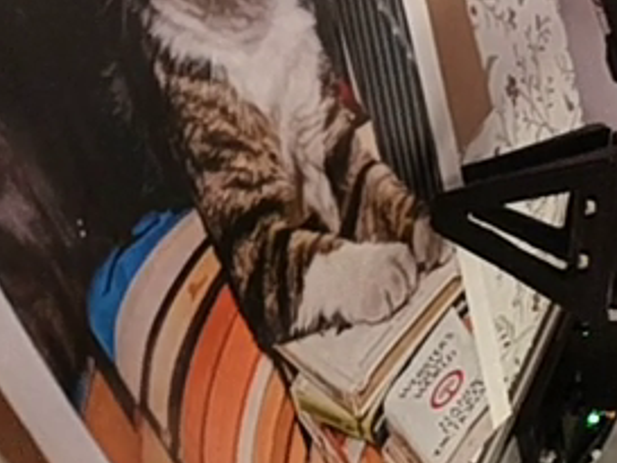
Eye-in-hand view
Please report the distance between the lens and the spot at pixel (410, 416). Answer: approx. 0.304 metres
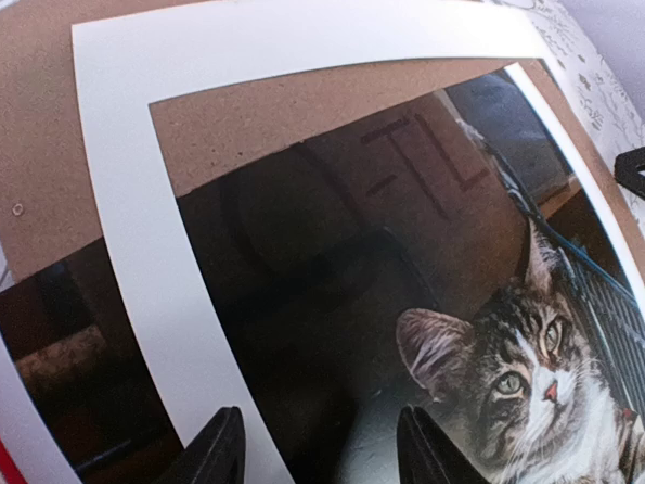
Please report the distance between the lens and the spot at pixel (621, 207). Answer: approx. 0.194 metres
